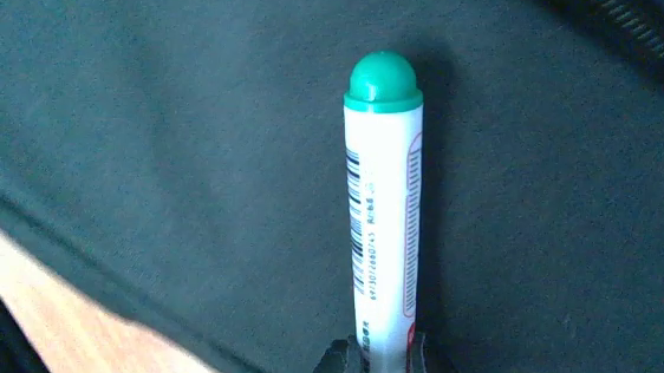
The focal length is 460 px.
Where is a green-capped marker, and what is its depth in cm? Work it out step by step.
Position in the image: (382, 211)
Edge pixels: (352, 267), (417, 267)
Size in the image = 417 − 352 = 65 px
Real size ≈ 1.1 cm
Distance from the camera = focal length × real size / size in the image = 460 × 1.1 / 65 = 7.8 cm
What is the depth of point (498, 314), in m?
0.098
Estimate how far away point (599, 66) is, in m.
0.082
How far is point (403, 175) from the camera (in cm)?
7.3
